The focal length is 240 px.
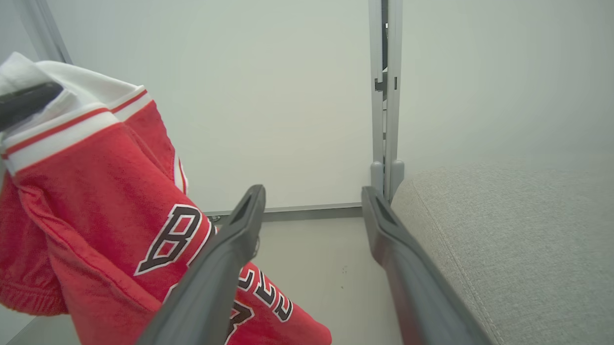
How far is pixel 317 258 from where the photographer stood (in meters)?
0.775

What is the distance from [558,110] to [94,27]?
1.421m

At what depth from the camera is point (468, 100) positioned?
0.704m

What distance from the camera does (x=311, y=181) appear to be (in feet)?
2.865

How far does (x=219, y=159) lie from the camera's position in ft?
2.856

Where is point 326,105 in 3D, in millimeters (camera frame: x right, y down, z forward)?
(59, -209, 756)

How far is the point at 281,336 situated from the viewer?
25.1 cm

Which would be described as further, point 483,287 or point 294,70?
point 294,70

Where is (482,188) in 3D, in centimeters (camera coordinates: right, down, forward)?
(28.6, 2.6, 39.3)

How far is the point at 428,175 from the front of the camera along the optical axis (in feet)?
1.600

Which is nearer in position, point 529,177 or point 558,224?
point 558,224

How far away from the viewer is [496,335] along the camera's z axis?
0.223 metres

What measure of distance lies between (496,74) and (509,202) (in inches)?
20.16

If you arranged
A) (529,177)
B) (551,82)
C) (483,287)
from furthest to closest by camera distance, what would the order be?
(551,82) → (529,177) → (483,287)

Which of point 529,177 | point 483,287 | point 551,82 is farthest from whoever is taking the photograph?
point 551,82

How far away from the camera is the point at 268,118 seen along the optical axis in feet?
2.586

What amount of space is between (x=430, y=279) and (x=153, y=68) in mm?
930

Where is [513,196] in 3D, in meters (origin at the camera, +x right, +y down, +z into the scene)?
(0.306, 0.036, 0.354)

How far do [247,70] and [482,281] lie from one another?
2.419ft

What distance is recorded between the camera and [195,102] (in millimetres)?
785

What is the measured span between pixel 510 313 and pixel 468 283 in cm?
5.0

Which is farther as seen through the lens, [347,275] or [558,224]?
[347,275]

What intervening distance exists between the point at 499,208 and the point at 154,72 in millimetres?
944
